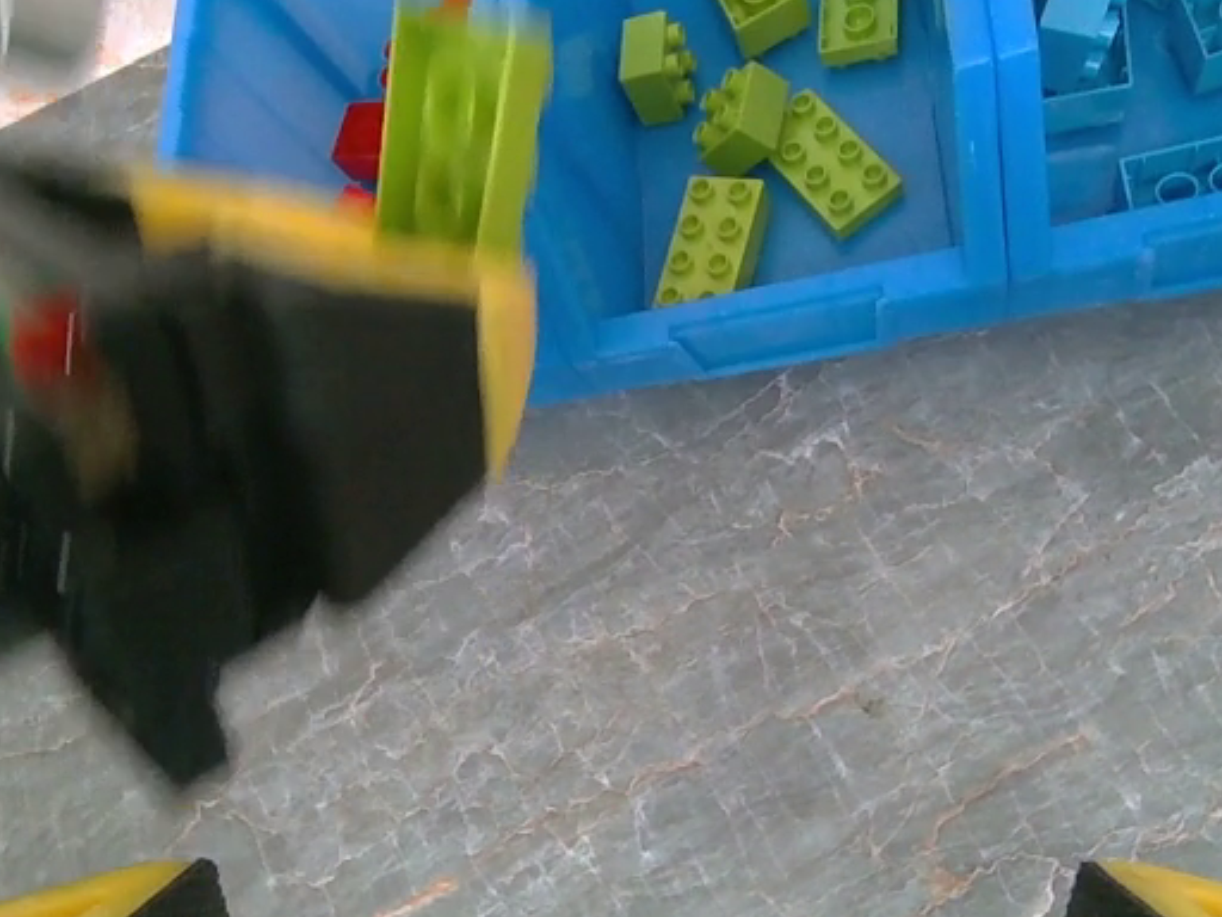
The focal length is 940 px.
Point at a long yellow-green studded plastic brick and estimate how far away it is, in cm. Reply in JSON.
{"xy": [824, 156], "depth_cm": 37.2}
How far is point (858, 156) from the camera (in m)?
0.36
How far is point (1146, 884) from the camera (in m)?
0.08
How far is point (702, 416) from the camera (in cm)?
38.0
